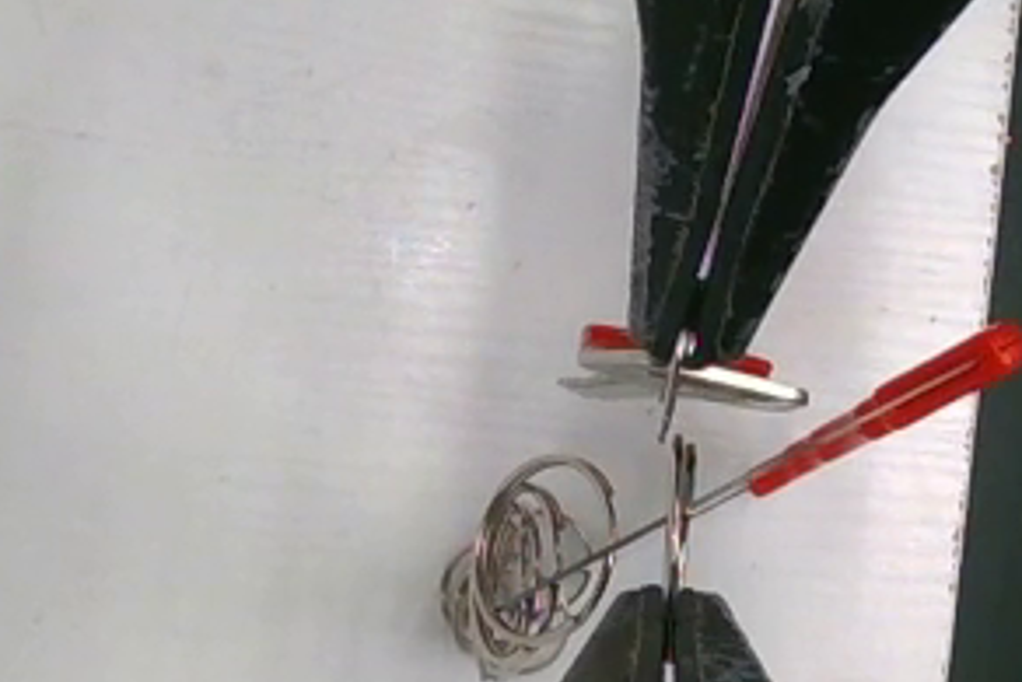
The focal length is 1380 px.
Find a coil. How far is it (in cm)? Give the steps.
Position in the image: (509, 610)
Edges: (472, 659), (598, 470)
Apparent span = sqrt((598 - 472)^2 + (659 - 470)^2) = 227 px
True span: about 4.8 cm
Depth = focal length * true span / apparent span = 1380 * 4.8 / 227 = 29.2 cm
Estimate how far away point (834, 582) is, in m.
0.301
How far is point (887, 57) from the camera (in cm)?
10.4
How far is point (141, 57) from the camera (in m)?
0.289
